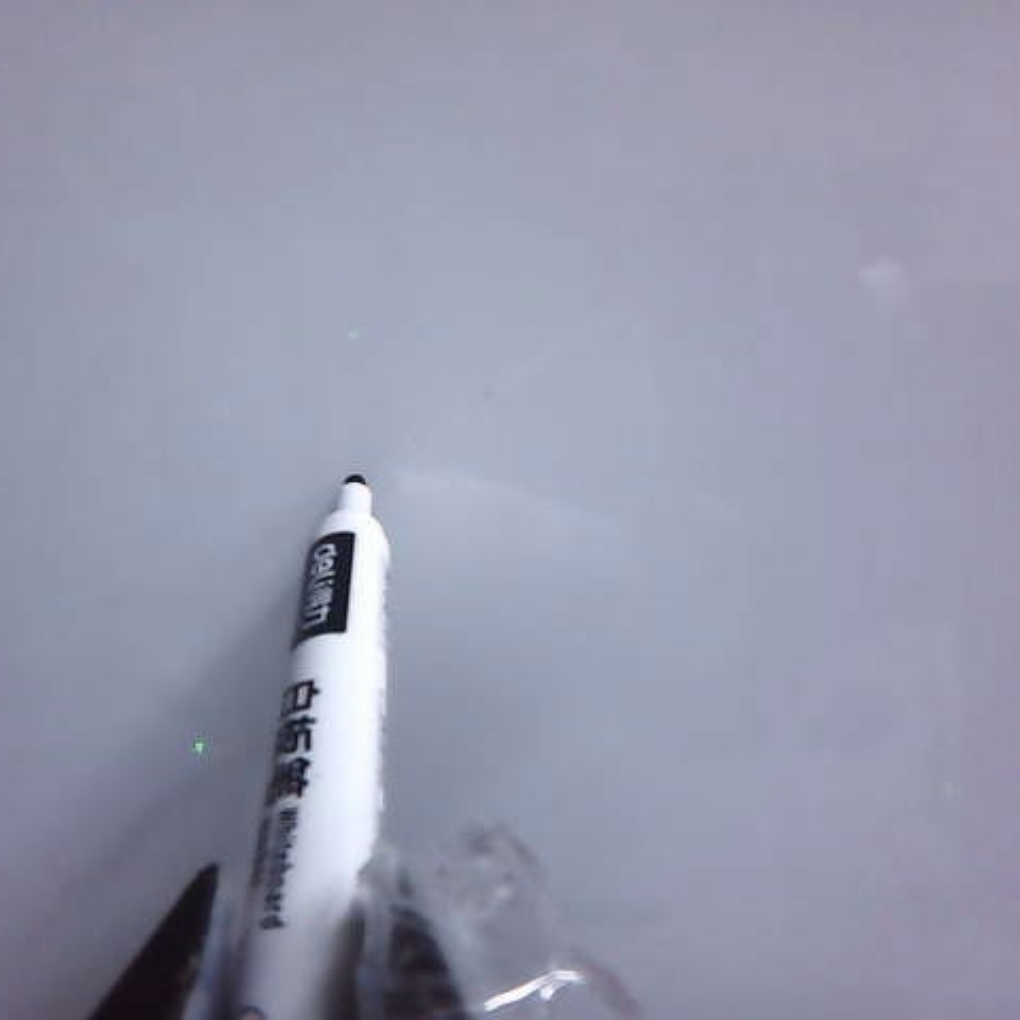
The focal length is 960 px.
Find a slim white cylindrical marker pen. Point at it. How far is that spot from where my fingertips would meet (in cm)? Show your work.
Where the fingertips would meet: pixel (304, 883), depth ≈ 9.6 cm
Slim white cylindrical marker pen: pixel (324, 795), depth ≈ 11.3 cm
Ahead = object depth - fingertip depth = 11.3 - 9.6 = 1.7 cm
Right of the fingertips ≈ 0.1 cm
Down from the fingertips ≈ -0.3 cm
Total distance = sqrt(ahead^2 + right^2 + down^2) = sqrt(1.7^2 + 0.1^2 + (-0.3)^2) = 1.7 cm
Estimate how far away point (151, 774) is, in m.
0.22
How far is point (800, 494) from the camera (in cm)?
17.3
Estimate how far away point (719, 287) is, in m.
0.17
